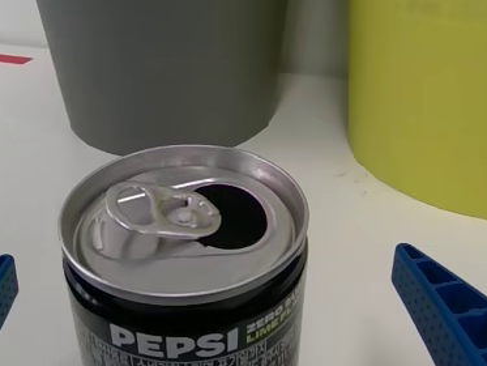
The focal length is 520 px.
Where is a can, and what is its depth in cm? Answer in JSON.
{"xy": [187, 302], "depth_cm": 8.6}
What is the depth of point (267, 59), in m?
0.34
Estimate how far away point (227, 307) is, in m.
0.09
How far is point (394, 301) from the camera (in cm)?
21.7
